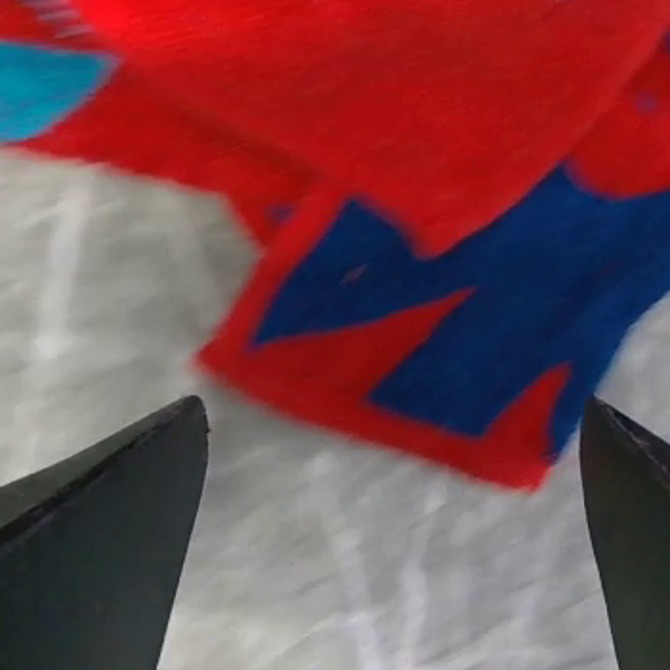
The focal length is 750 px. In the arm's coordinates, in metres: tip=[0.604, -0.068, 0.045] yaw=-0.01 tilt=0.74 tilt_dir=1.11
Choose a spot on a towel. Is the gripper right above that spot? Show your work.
Towel: at (466, 90)
Spot straight below the gripper: (363, 391)
Error right in the picture ≈ 0.008 m
Error up in the picture ≈ 0.062 m
Picture right, in the arm's axes = (cos(yaw), sin(yaw)) = (cos(-0.01), sin(-0.01)) = (1.000, -0.010)
Picture up, in the arm's axes = (-sin(yaw), cos(yaw)) = (0.010, 1.000)
Move = error right * picture right + error up * picture up = 0.008 * (1.000, -0.010) + 0.062 * (0.010, 1.000) = (0.009, 0.062) m
Target = tip + move = (0.604, -0.068) + (0.009, 0.062) = (0.613, -0.006) m
Distance to move = sqrt(0.009^2 + 0.062^2) = 0.063 m
Lined up (within 0.02 m)? 0.063 >= 0.02, so no
